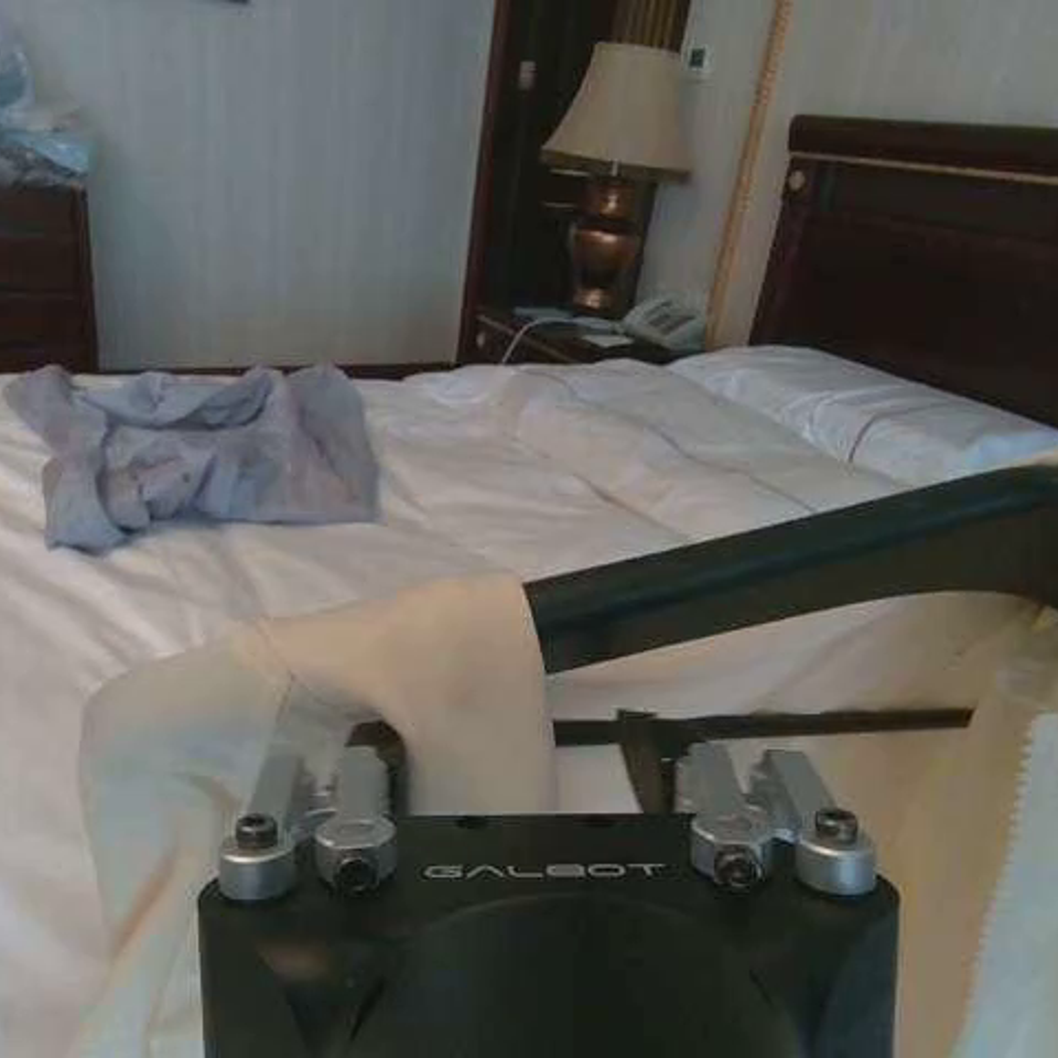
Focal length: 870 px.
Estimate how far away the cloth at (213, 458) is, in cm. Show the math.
Real size: about 42.2 cm
Endpoints: (51, 458), (373, 458)
Size in pixels = 373 - 51 = 322 px
Distance = focal length * real size / size in pixels = 870 * 42.2 / 322 = 114.0 cm
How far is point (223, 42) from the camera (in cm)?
305.9
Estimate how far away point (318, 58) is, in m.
3.226
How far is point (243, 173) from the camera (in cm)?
326.9
